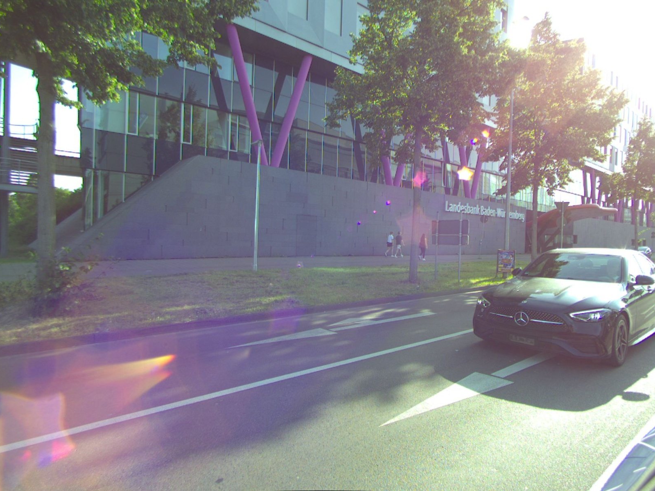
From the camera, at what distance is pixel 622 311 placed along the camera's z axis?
5.03 meters

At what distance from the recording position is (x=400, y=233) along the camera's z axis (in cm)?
2744

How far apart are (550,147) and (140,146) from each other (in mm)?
20632

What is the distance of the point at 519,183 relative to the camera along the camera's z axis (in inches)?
824

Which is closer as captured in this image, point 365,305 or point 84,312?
point 84,312

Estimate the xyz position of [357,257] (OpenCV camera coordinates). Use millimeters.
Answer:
(1774, 720, 24377)

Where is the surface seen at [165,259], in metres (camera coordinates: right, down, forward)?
(-7.30, 0.62, 18.26)

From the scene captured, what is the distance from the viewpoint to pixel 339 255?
2563 cm

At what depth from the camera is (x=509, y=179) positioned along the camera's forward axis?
1988cm

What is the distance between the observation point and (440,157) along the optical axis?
34.8 meters

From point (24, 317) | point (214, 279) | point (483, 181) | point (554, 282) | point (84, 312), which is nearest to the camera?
point (554, 282)

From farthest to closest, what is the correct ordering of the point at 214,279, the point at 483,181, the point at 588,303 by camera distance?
the point at 483,181, the point at 214,279, the point at 588,303

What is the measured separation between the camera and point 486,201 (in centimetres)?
3783

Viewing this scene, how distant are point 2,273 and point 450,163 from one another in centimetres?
3310

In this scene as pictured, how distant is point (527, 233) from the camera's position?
43.7 metres

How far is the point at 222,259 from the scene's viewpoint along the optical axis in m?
19.3

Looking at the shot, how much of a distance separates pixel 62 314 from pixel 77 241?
39.8 feet

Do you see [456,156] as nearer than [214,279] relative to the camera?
No

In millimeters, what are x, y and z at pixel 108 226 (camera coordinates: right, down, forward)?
(-9390, -772, 17331)

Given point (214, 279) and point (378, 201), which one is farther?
point (378, 201)

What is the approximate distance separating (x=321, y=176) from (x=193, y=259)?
960 centimetres

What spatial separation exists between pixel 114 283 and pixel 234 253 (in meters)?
10.4

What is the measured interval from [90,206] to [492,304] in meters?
21.6
